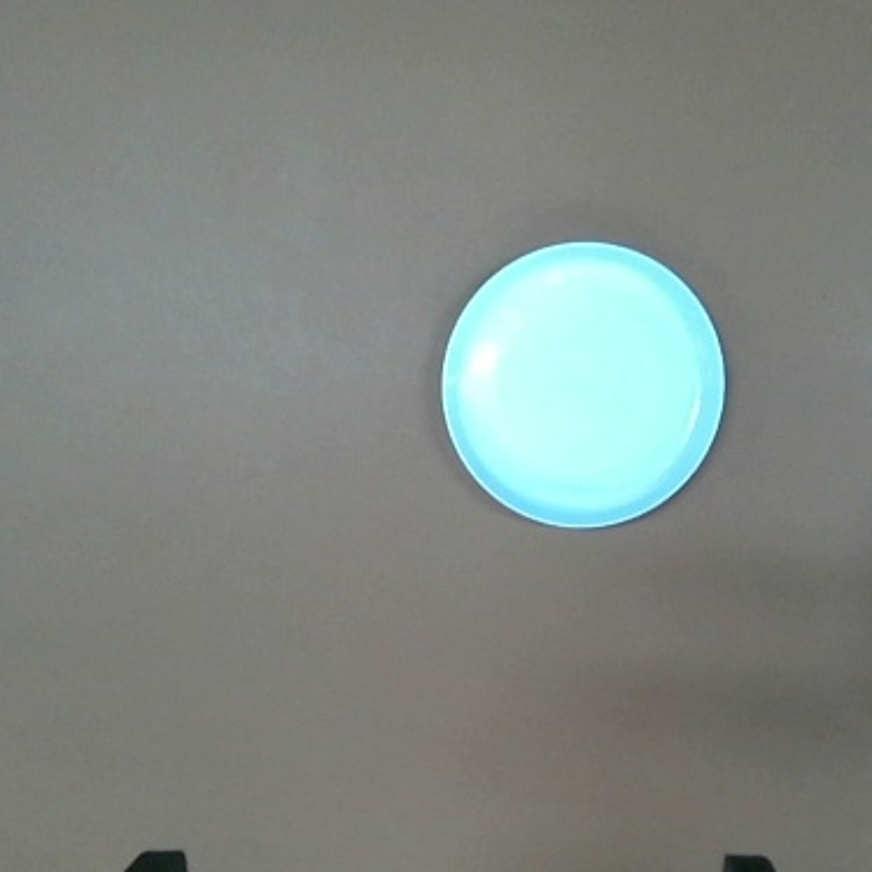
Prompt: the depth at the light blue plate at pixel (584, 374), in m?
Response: 0.606 m

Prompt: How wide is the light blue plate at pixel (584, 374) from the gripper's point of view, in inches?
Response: 7.3 in

